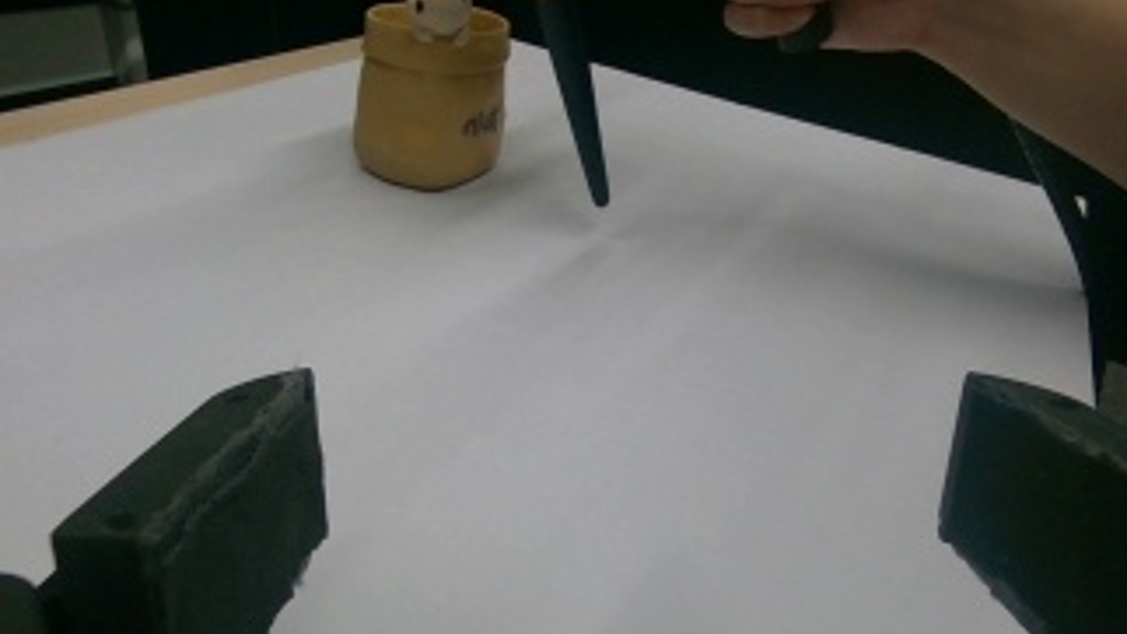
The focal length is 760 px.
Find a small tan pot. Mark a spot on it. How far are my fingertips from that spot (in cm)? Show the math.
Where the fingertips would meet: pixel (632, 411), depth ≈ 11.4 cm
Small tan pot: pixel (428, 96), depth ≈ 37.3 cm
Ahead = object depth − fingertip depth = 37.3 − 11.4 = 25.9 cm
Right of the fingertips ≈ -7.8 cm
Down from the fingertips ≈ -13.8 cm
Straight-line distance = √(ahead² + right² + down²) = √(25.9² + (-7.8)² + (-13.8)²) = 30.4 cm
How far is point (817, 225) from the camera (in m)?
0.430
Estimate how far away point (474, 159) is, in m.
0.402
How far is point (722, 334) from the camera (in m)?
0.329
